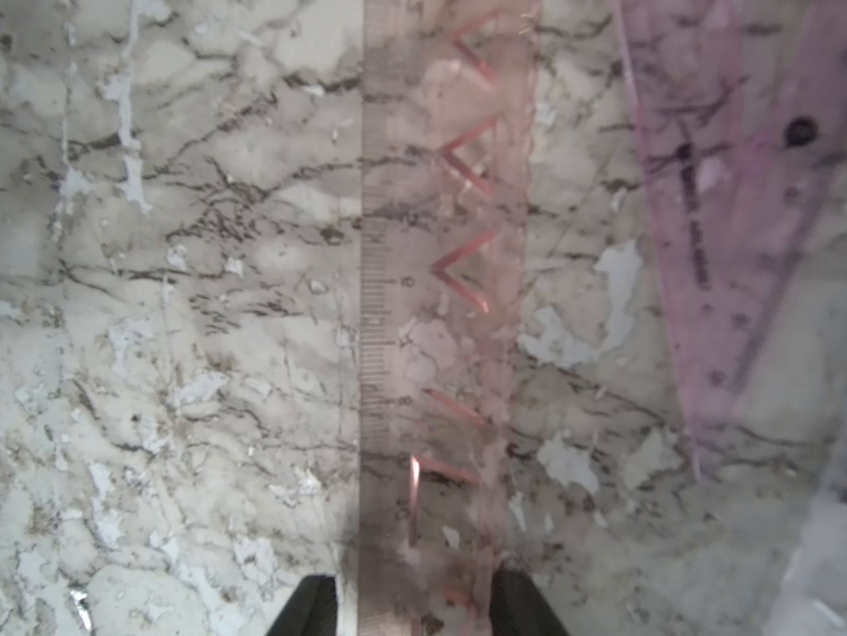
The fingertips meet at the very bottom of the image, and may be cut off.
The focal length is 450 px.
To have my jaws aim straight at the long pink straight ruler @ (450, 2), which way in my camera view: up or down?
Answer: Up in the wrist-cam view.
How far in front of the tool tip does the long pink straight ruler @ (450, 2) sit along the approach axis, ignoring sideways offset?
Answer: It's 35 millimeters.
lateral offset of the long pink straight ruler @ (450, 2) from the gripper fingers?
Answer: Roughly 8 millimeters right for the long pink straight ruler @ (450, 2).
